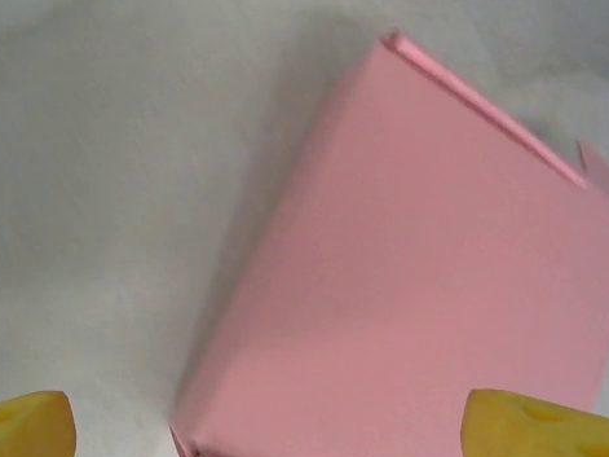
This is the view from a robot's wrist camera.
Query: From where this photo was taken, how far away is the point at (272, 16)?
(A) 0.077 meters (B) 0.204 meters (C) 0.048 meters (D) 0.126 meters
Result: B
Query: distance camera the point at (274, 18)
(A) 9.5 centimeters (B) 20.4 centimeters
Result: B
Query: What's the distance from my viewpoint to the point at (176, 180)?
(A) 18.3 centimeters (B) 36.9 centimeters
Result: A
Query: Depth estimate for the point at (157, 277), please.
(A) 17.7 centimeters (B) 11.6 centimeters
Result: A
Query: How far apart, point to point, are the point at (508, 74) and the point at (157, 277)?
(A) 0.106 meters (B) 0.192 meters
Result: B
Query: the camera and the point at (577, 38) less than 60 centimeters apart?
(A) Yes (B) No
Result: A
